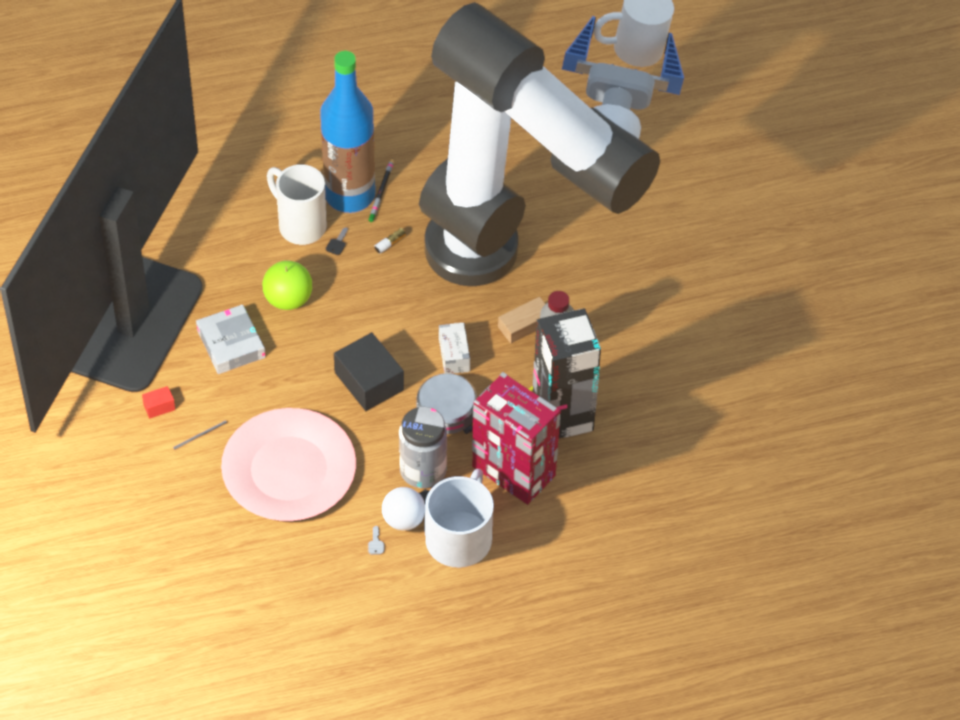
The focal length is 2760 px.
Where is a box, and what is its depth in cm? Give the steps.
Position in the image: (230, 339)
Endpoints: (206, 348), (254, 330)
Span in the image = sqrt((254 - 206)^2 + (348 - 330)^2) = 51 px
True span: about 7.4 cm
Depth = focal length * true span / span in the image = 2760 * 7.4 / 51 = 400.5 cm
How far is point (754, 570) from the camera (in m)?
3.748
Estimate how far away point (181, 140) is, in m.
3.956
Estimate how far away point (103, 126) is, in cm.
364.5
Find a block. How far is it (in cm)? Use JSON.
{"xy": [158, 402], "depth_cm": 385.7}
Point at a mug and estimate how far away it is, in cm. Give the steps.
Position in the image: (459, 520)
Endpoints: (459, 477), (459, 566)
Span in the image = 566 - 477 = 89 px
True span: about 12.0 cm
Depth = focal length * true span / span in the image = 2760 * 12.0 / 89 = 372.1 cm
